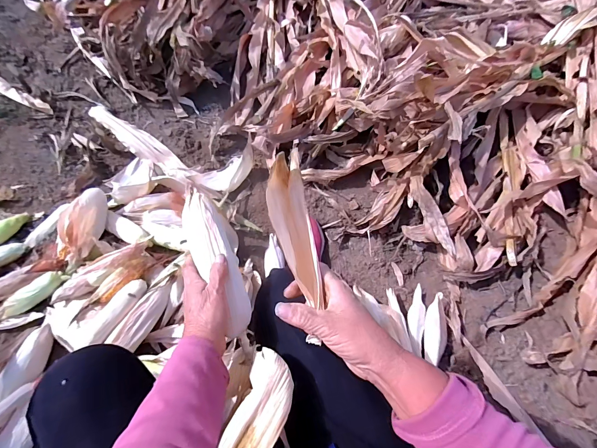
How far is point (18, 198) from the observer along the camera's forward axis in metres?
1.00

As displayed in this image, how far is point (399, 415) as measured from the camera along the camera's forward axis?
31.2 centimetres

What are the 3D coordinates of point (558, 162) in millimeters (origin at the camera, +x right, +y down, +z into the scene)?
(875, -206, 1048)

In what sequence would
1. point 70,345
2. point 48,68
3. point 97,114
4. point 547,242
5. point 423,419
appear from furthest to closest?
point 48,68, point 97,114, point 547,242, point 70,345, point 423,419

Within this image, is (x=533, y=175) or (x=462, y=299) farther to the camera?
(x=533, y=175)

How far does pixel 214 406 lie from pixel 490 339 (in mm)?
785

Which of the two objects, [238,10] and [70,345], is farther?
[238,10]

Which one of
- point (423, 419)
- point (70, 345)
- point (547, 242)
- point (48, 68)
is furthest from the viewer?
point (48, 68)

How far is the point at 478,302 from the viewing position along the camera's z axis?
2.905ft

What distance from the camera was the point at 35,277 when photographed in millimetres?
810

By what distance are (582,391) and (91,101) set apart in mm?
1822

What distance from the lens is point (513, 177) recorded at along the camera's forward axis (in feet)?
3.30

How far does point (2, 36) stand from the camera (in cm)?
143.3

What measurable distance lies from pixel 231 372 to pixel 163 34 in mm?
1107

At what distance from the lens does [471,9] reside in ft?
4.82

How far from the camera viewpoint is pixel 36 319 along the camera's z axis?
0.80 metres

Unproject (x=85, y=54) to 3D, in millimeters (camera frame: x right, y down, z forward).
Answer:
(-889, -708, 1281)

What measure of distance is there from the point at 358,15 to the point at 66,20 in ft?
3.77

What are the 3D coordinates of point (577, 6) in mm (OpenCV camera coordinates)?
(1135, -884, 1264)

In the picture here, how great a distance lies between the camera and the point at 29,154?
3.533ft

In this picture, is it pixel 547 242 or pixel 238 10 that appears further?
pixel 238 10

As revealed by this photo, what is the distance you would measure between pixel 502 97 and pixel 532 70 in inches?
7.66

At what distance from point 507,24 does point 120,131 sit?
64.33 inches
